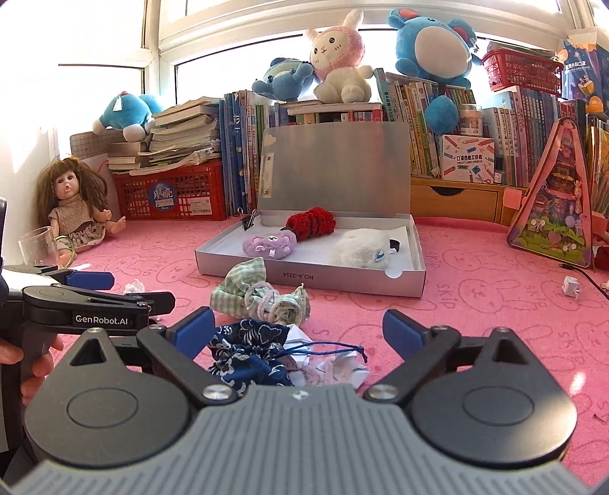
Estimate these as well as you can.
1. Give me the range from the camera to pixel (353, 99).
~55.0 centimeters
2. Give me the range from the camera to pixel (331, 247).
~45.0 centimeters
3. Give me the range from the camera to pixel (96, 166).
~63.9 centimeters
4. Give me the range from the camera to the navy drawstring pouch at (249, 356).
~16.7 centimeters
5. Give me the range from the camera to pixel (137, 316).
~16.0 centimeters
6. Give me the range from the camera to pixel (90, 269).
~41.5 centimeters
